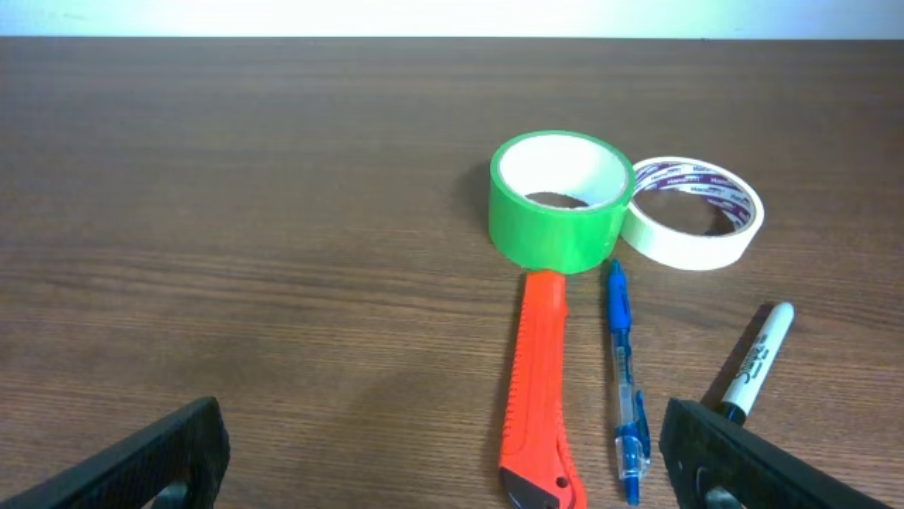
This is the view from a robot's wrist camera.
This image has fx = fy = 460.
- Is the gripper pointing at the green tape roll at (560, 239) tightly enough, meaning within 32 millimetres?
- No
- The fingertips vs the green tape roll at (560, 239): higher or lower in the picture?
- Lower
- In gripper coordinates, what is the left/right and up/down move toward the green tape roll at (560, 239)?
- Right 65 millimetres; down 34 millimetres
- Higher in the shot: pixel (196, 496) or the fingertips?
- The fingertips
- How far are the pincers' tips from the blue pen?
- 158 millimetres
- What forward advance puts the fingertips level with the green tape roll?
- 179 millimetres
